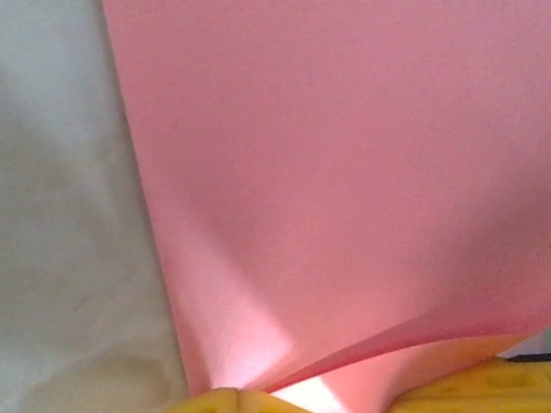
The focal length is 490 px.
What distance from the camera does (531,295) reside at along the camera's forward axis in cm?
13.1

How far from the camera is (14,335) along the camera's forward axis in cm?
7.2

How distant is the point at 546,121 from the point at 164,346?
98 mm

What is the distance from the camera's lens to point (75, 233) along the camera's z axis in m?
0.073

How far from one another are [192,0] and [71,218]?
3.8 centimetres

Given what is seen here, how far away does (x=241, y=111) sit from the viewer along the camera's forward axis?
0.269 ft

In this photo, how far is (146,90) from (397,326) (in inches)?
2.92

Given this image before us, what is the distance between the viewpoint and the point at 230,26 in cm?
7.8

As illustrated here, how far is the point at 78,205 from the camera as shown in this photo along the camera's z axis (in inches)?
2.87

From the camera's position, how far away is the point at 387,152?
0.098 m

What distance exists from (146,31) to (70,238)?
0.033 m

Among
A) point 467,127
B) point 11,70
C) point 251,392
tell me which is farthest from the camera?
point 467,127

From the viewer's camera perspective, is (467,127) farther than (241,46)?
Yes

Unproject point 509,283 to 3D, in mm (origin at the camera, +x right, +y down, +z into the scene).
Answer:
(58, 19, 125)

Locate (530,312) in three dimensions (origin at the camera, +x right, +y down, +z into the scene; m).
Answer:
(0.067, 0.028, 0.133)

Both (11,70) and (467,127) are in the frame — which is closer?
(11,70)

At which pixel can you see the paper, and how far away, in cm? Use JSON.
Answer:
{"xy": [341, 158], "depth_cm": 9.3}

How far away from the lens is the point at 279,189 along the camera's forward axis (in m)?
0.089
